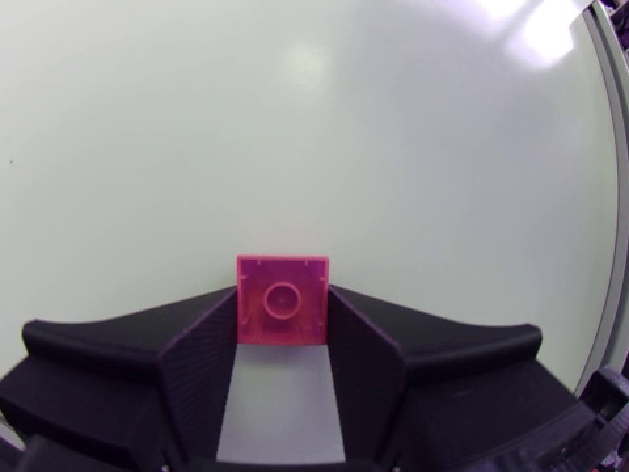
**Question:** What's the depth of the small pink-red brick at (283,300) in this frame?
A) 0.21 m
B) 0.10 m
**Answer:** B

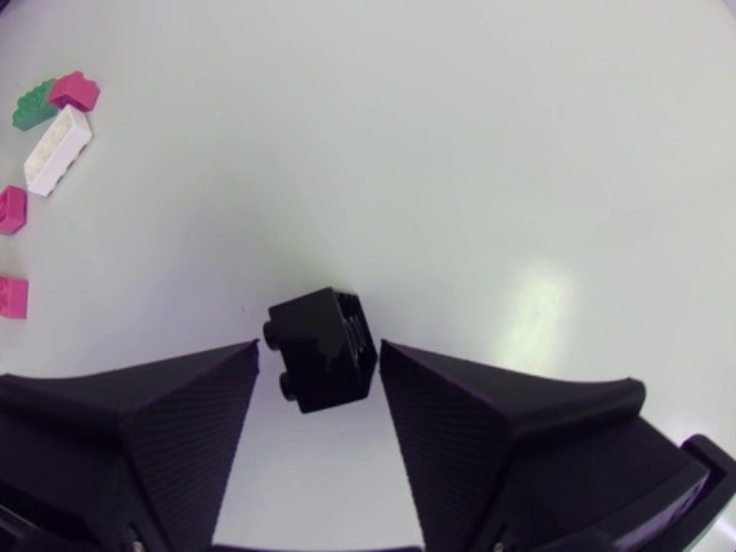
**Question:** What's the depth of pixel (419,385) in this frame?
A) 0.10 m
B) 0.05 m
C) 0.19 m
**Answer:** A

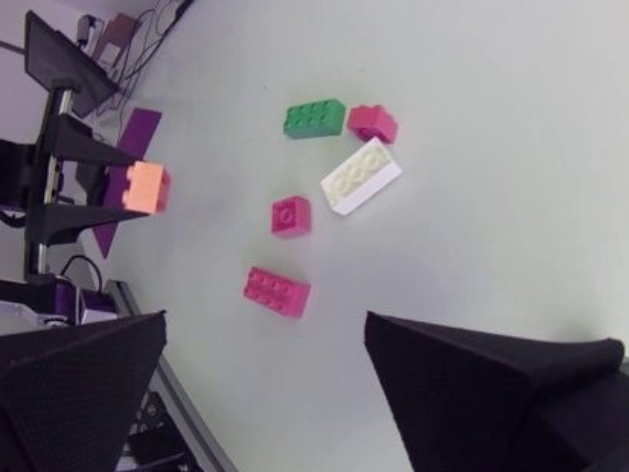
**Question:** What's the depth of the green brick at (314,119) in this frame?
A) 0.22 m
B) 0.32 m
C) 0.47 m
D) 0.15 m
**Answer:** B

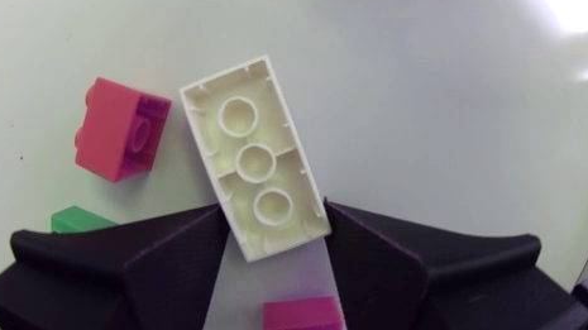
**Question:** What's the depth of the long white brick at (253,157) in this frame?
A) 0.26 m
B) 0.09 m
C) 0.15 m
**Answer:** B

